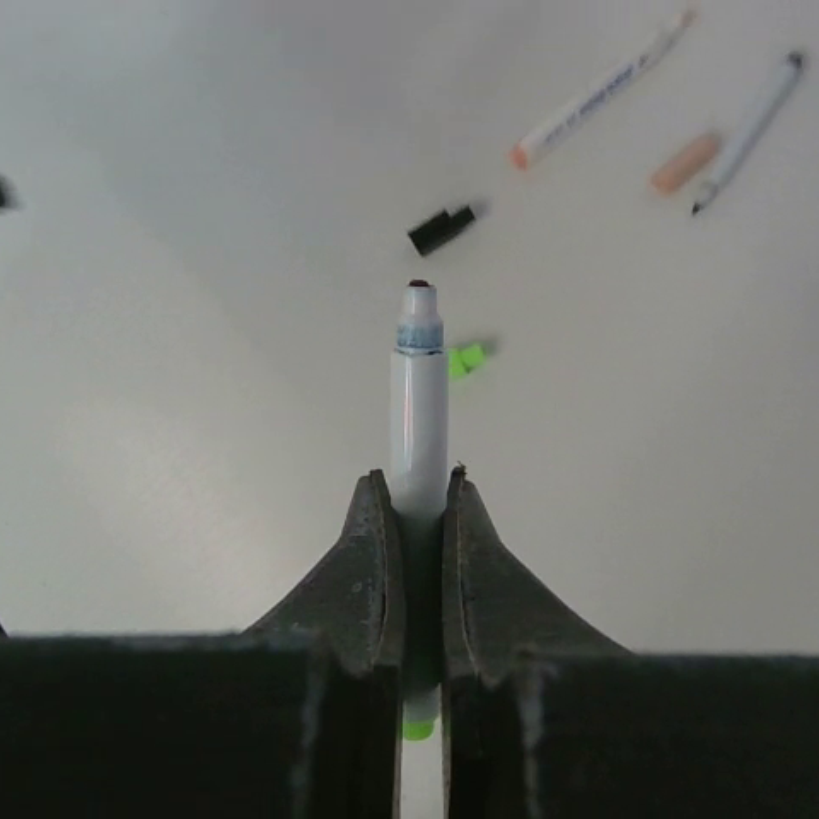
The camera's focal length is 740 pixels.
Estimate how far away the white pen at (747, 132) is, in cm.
35.1
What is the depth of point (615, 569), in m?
0.338
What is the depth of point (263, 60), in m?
0.405
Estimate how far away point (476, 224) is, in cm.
36.9
